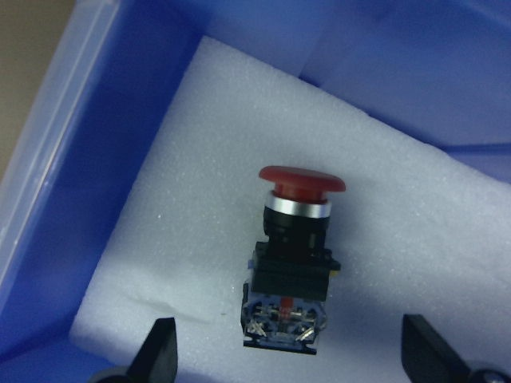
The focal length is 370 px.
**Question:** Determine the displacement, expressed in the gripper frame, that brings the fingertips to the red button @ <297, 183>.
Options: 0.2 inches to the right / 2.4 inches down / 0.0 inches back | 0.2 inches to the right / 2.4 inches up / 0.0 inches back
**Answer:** 0.2 inches to the right / 2.4 inches up / 0.0 inches back

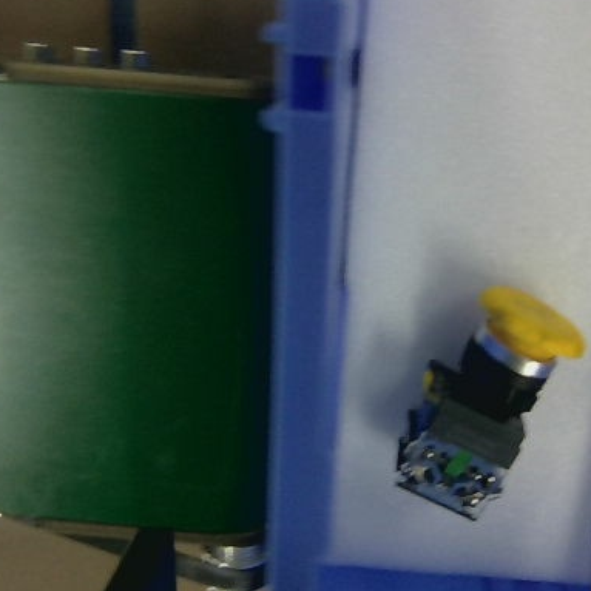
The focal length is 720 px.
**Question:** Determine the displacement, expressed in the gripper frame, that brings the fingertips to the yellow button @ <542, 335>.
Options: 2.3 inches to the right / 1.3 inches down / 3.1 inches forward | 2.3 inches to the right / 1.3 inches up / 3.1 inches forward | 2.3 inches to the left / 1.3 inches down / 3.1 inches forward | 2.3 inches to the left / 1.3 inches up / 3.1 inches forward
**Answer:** 2.3 inches to the right / 1.3 inches up / 3.1 inches forward

